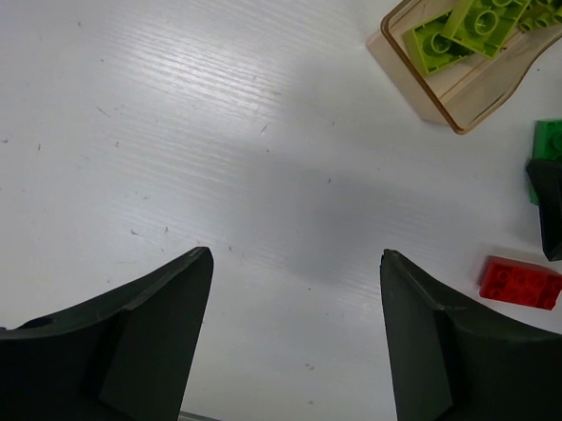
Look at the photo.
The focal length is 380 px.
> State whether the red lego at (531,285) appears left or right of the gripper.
right
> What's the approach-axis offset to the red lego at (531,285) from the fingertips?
6.7 cm
